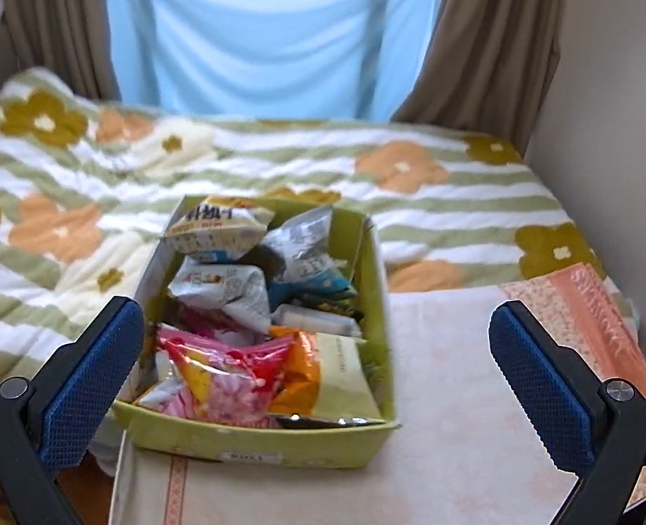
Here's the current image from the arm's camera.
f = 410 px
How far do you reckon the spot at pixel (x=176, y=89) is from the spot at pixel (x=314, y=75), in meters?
0.546 meters

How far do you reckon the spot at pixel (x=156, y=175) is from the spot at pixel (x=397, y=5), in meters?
1.080 meters

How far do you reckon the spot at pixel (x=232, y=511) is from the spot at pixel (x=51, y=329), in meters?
0.565 meters

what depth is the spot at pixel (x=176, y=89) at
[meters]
1.421 meters

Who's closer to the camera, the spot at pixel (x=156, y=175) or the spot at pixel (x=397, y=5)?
the spot at pixel (x=156, y=175)

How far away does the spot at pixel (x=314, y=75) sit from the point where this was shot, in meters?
1.464 meters

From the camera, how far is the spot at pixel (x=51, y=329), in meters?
0.693 meters

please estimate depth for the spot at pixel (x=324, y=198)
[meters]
1.145 meters

